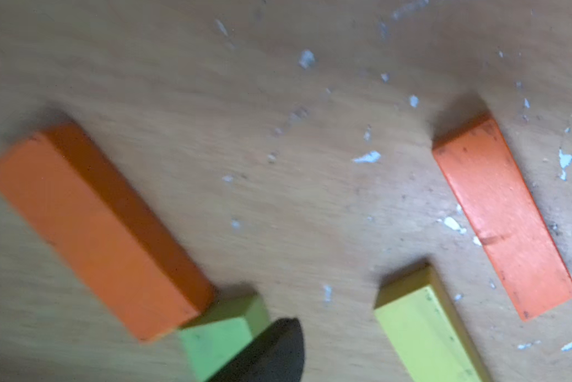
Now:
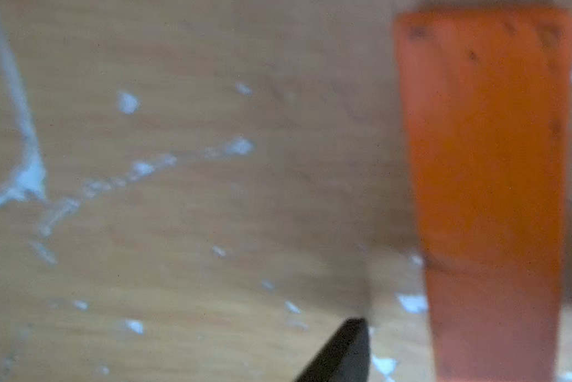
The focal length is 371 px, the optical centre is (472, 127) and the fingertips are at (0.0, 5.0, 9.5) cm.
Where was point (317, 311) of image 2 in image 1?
[540, 108]
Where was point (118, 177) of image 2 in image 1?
out of view
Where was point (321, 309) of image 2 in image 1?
[543, 108]
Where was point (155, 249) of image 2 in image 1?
[460, 44]
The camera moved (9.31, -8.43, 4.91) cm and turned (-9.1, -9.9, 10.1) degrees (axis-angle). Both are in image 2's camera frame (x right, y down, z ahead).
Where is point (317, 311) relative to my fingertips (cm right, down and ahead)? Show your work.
Match in image 1: (540, 108)
Lens distortion: small
With the camera's turn undone = (540, 108) rotated by (9.1, 9.9, -10.1) degrees = (601, 27)
Shift in x = 601 − 317 = 284 px
Pixels from centre = 601 − 472 = 129 px
Depth = (focal length × move right − pixels from centre × move ahead) / shift = (371 × 9.31 − 129 × 4.91) / 284 = (3454.01 − 633.39) / 284 = 2820.62 / 284 = 9.9 cm
Right of the camera ≈ -4.2 cm
Down from the camera ≈ 4.6 cm
Offset = (right, down, depth) − fingertips = (-4.2, 4.6, 9.9) − (0.0, 5.0, 9.5) = (-4.2, -0.4, 0.4) cm
If I closed now, would that point be between the fingertips? maybe
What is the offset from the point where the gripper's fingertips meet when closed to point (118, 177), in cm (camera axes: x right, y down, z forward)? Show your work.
Match in image 1: out of view, so can't triangulate
Depth by eye ≈ 8.6 cm
Right of the camera = (x − centre x) × depth / focal length = (118 − 472) × 8.6 / 371 = -8.2 cm
Down from the camera = (y − centre y) × depth / focal length = (177 − 127) × 8.6 / 371 = 1.2 cm
Offset = (right, down, depth) − fingertips = (-8.2, 1.2, 8.6) − (0.0, 5.0, 9.5) = (-8.2, -3.8, -0.9) cm
If I closed now, would that point be between the fingertips? no
